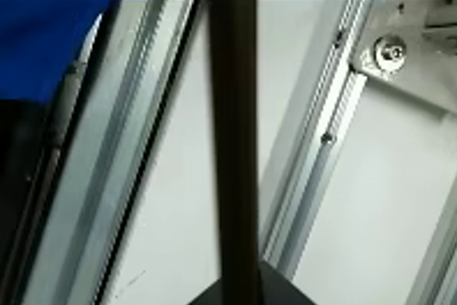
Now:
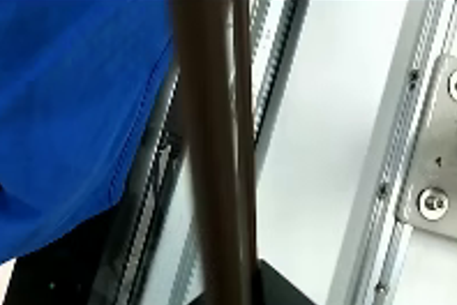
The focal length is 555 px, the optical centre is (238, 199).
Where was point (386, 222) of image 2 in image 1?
[338, 71]
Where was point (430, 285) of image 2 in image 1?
[380, 145]
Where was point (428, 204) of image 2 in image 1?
[384, 53]
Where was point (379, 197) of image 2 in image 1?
[335, 44]
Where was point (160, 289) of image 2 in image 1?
[95, 121]
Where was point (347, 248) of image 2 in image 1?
[297, 97]
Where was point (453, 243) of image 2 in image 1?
[409, 104]
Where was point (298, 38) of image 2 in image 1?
out of view
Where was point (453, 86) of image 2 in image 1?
out of view
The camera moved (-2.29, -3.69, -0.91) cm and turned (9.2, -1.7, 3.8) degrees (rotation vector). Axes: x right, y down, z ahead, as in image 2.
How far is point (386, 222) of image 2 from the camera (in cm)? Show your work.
Match in image 1: (338, 71)
Lens distortion: small
Without the rotation = (338, 71) rotated by (-9.2, 1.7, -3.8) degrees = (347, 155)
Parallax in y = 155 - 222 = -67 px
Pixels from centre = 155 - 199 = -44 px
Depth = (focal length * move down - pixels from centre * move ahead) / parallax = (555 * (-3.69) - (-44) * (-0.91)) / (-67) = (-2047.95 - 40.04) / (-67) = -2087.99 / (-67) = 31.2 cm
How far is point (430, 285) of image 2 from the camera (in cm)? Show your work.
Match in image 1: (380, 145)
Lens distortion: small
Without the rotation = (380, 145) rotated by (-9.2, 1.7, -3.8) degrees = (396, 224)
Parallax in y = 224 - 285 = -61 px
Pixels from centre = 224 - 199 = 25 px
Depth = (focal length * move down - pixels from centre * move ahead) / parallax = (555 * (-3.69) - 25 * (-0.91)) / (-61) = (-2047.95 - (-22.75)) / (-61) = -2025.2 / (-61) = 33.2 cm
